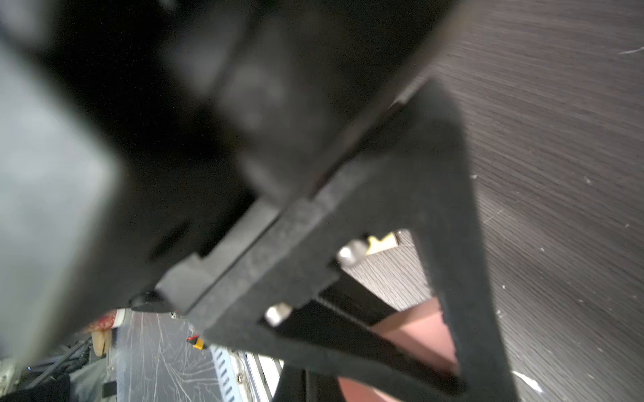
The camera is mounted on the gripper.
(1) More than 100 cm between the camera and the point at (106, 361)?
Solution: nope
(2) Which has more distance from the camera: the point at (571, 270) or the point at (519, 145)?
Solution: point at (519, 145)
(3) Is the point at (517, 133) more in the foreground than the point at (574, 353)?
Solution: nope
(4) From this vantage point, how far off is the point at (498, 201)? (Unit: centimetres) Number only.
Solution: 17.0
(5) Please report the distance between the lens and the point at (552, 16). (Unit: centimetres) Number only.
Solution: 17.3
